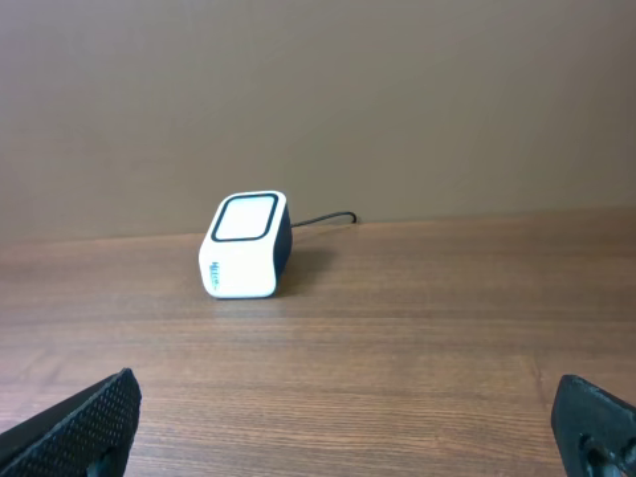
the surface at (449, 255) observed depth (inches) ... 20.0
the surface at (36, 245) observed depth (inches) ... 30.6
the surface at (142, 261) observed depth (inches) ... 25.1
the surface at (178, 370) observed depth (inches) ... 15.9
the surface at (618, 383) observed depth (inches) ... 11.8
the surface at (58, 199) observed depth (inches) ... 28.8
